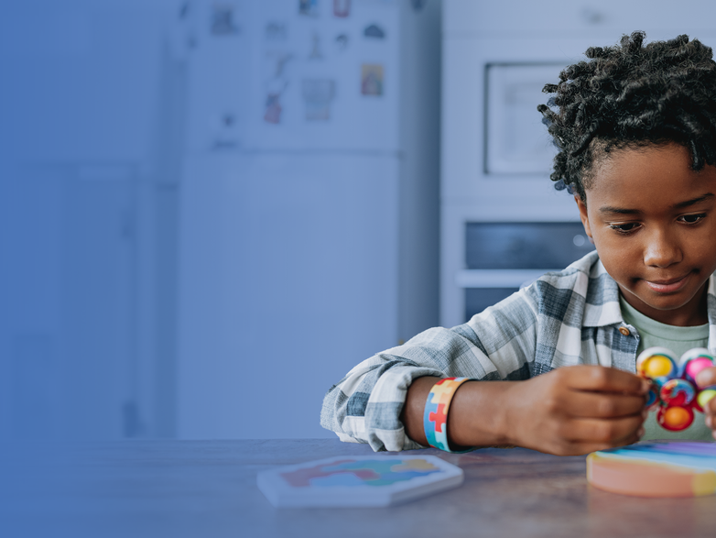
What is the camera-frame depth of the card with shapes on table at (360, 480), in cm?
75.9
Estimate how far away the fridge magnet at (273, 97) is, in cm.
295.1
